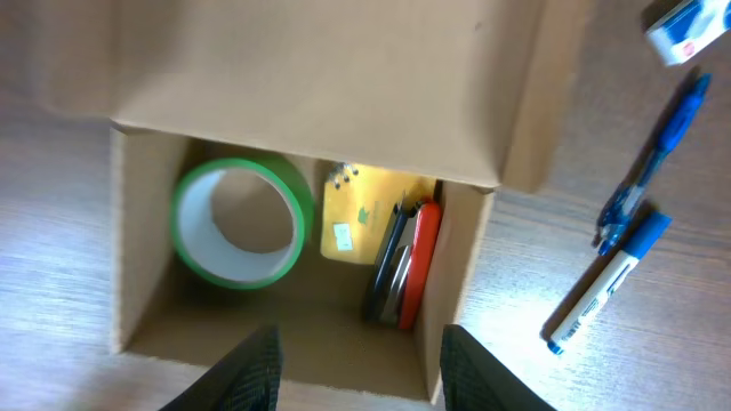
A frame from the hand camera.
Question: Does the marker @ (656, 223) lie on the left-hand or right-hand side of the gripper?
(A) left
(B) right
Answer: B

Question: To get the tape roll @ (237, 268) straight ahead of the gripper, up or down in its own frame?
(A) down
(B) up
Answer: A

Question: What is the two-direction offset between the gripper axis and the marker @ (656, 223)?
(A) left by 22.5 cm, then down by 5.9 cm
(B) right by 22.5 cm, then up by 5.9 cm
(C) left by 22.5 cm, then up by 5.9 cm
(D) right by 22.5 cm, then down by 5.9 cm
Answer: D

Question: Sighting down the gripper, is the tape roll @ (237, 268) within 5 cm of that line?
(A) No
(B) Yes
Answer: A

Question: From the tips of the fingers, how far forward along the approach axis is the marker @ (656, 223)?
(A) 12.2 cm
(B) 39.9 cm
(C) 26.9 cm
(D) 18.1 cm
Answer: D

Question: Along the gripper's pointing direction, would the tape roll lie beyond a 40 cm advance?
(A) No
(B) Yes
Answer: A

